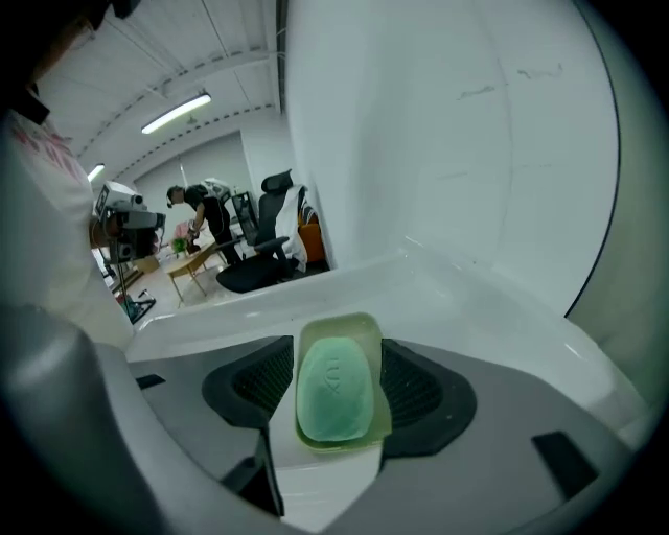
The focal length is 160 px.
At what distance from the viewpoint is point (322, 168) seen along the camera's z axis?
0.80 metres

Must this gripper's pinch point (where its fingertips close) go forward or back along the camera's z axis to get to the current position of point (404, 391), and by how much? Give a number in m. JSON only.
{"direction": "back", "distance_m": 0.047}

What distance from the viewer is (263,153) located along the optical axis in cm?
290.9

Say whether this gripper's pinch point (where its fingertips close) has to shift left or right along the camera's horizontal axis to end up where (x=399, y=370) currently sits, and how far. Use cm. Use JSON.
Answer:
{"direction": "right", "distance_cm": 3.9}

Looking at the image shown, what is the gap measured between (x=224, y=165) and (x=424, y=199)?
4358 mm

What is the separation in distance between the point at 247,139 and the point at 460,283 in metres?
4.26

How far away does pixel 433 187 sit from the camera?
0.616 feet

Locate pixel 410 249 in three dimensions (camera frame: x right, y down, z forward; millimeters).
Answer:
(127, -21, 246)

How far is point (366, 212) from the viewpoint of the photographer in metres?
0.43

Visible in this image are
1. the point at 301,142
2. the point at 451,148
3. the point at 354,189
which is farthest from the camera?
the point at 301,142

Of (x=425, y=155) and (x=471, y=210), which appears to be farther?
(x=425, y=155)

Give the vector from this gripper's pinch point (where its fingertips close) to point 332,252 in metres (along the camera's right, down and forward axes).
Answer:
(0.000, -0.121, 1.025)

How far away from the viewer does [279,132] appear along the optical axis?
276.6cm

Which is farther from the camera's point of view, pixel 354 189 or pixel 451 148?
pixel 354 189

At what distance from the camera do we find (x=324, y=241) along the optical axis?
1.44m

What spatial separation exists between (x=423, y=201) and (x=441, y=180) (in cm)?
4.7

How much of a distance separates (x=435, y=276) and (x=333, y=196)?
2.125 ft

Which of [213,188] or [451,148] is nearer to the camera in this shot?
[451,148]

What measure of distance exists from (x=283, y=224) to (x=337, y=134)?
80.6 cm

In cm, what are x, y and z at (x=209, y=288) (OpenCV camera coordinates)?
(-188.4, 41.4, 201.4)

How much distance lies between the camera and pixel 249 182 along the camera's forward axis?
319.1cm

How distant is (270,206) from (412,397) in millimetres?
1464

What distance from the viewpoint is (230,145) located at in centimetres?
272.2

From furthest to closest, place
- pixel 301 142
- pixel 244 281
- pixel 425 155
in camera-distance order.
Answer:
pixel 301 142 > pixel 244 281 > pixel 425 155

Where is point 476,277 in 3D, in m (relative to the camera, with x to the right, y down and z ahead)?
(0.156, 0.017, 0.138)

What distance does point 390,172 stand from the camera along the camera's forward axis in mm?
278

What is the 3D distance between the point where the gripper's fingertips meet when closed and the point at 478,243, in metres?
0.19
